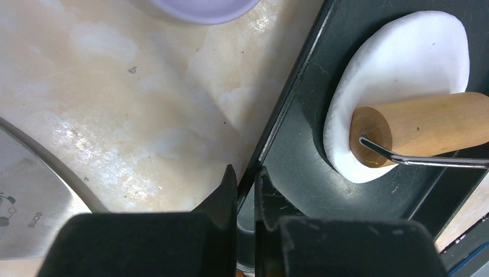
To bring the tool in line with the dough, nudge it right.
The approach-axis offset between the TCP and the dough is 6.1 centimetres.
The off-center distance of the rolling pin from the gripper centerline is 11.3 centimetres to the right.
